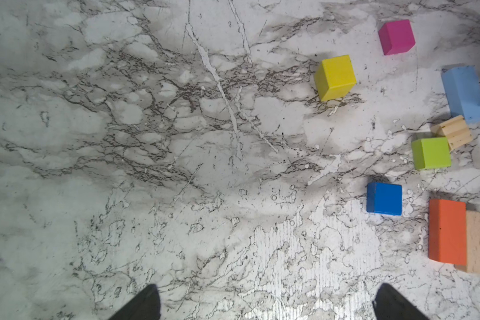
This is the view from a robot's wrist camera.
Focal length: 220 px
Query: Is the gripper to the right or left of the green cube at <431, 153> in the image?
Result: left
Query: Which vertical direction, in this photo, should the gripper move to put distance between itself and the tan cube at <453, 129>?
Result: down
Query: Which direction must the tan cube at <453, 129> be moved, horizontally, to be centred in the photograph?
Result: left
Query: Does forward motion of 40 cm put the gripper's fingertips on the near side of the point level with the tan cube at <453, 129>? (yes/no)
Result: No.
